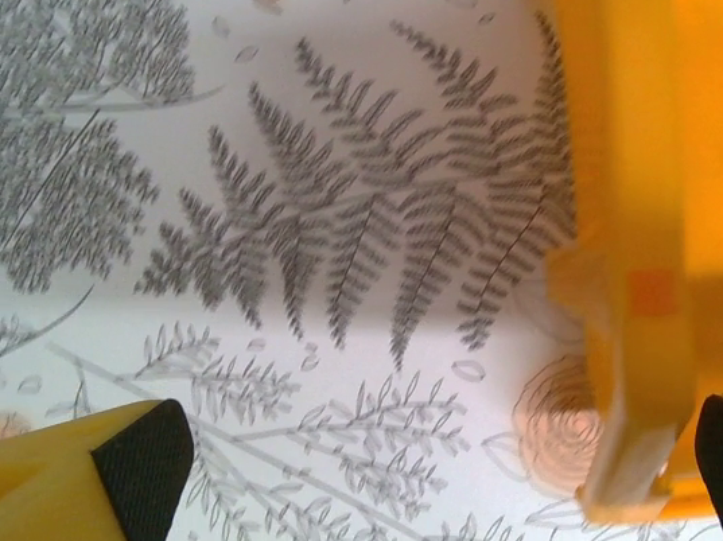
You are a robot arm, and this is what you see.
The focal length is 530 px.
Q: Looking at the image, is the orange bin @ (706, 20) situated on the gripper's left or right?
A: right
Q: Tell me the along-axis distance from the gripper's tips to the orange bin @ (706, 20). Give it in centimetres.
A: 9.3 cm
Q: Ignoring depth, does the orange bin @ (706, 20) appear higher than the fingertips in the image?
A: yes
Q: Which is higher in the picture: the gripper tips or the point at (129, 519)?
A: the gripper tips
